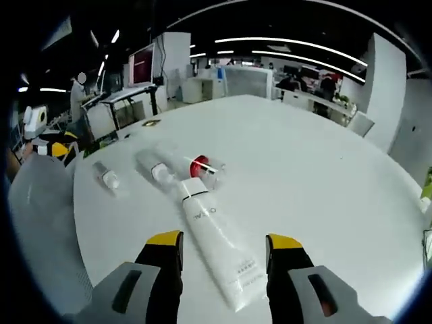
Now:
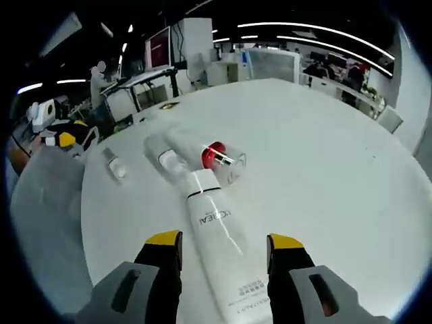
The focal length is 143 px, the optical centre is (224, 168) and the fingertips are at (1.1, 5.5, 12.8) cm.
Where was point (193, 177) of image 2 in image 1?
[183, 185]
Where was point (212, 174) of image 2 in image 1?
[199, 181]
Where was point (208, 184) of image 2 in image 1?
[197, 189]
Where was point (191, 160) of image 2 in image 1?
[180, 171]
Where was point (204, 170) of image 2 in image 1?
[192, 178]
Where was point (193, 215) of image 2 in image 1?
[189, 216]
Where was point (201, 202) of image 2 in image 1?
[196, 203]
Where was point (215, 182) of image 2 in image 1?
[203, 187]
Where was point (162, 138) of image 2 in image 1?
[152, 153]
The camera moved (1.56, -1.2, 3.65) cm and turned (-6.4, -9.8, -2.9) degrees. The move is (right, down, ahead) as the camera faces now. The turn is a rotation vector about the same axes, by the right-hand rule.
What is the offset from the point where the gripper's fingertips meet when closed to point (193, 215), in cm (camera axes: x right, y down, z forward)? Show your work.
In image 1: (189, 216)
Lens distortion: small
Corrected for the turn = (189, 216) rotated by (6.4, 9.8, 2.9) degrees = (213, 197)
Parallax in x = 213 − 193 = 20 px
Pixels from centre = 213 − 224 = -11 px
Depth = (focal length × move right − pixels from centre × move ahead) ÷ parallax = (143 × 1.56 − (-11) × 3.65) ÷ 20 = (223.08 − (-40.15)) ÷ 20 = 263.23 ÷ 20 = 13.2 cm
Right of the camera ≈ -3.1 cm
Down from the camera ≈ 4.6 cm
Offset = (right, down, depth) − fingertips = (-3.1, 4.6, 13.2) − (1.1, 5.5, 12.8) = (-4.2, -0.9, 0.4) cm
Would closing now pinch that exact spot? maybe
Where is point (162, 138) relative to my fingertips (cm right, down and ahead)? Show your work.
In image 1: (152, 153)
Lens distortion: too large to triangulate
Depth by eye ≈ 23.9 cm
Right of the camera ≈ -11.4 cm
Down from the camera ≈ -5.6 cm
Offset = (right, down, depth) − fingertips = (-11.4, -5.6, 23.9) − (1.1, 5.5, 12.8) = (-12.5, -11.1, 11.1) cm
Would closing now pinch that exact spot? no
